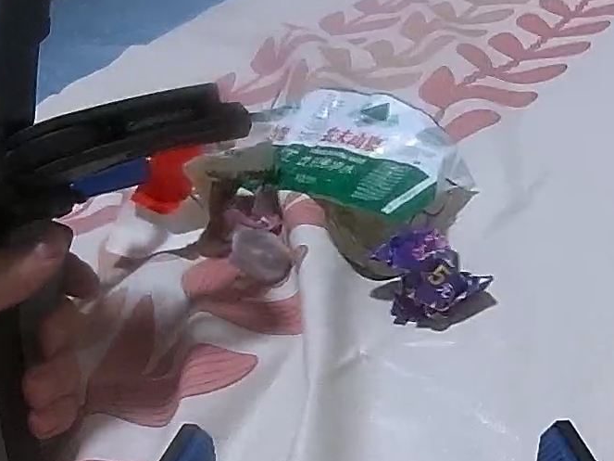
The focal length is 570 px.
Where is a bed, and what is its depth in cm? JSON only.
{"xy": [607, 227], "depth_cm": 27.3}
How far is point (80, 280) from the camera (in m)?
0.216
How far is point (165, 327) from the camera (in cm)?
25.5
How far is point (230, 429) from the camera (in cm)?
20.2
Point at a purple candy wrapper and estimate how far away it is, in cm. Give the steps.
Position in the image: (432, 283)
Edge pixels: (393, 237), (454, 314)
Apparent size = sqrt((454 - 393)^2 + (314 - 237)^2) = 98 px
Actual size ≈ 4.2 cm
Depth = focal length * actual size / apparent size = 570 * 4.2 / 98 = 24.4 cm
